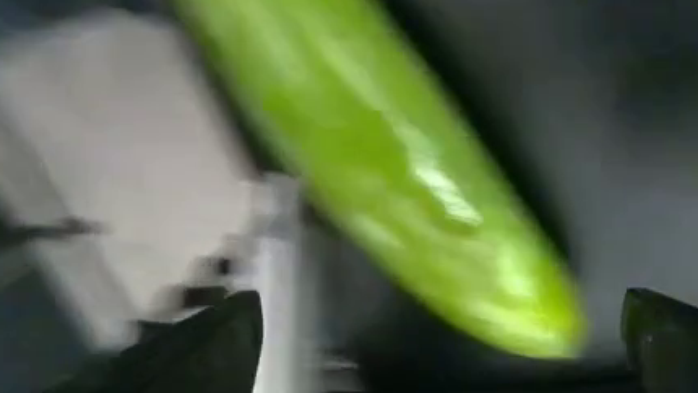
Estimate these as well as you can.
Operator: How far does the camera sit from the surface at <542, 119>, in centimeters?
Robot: The camera is 15.8 centimeters from the surface at <542, 119>.
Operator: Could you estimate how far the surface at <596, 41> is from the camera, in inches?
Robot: 5.6 inches.
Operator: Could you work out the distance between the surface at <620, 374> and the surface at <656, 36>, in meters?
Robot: Somewhere around 0.120 meters.
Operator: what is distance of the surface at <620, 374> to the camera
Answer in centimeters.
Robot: Around 18.3 centimeters.
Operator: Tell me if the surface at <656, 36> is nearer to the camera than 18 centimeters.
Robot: yes
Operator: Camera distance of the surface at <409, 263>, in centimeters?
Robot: 17.2 centimeters.
